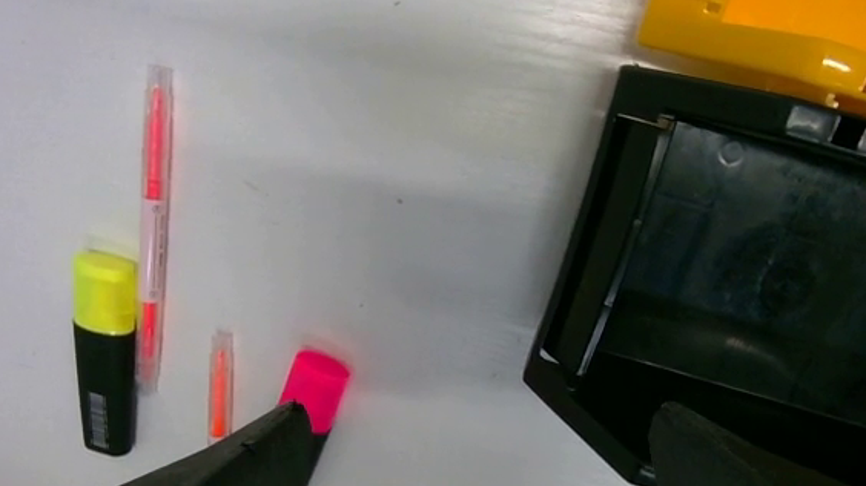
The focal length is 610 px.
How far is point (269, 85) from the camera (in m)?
0.237
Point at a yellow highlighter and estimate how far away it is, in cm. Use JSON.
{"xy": [105, 279], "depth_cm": 26.4}
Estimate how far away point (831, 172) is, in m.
0.222
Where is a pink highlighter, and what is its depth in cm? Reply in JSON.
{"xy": [317, 380], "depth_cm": 26.8}
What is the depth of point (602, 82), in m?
0.222
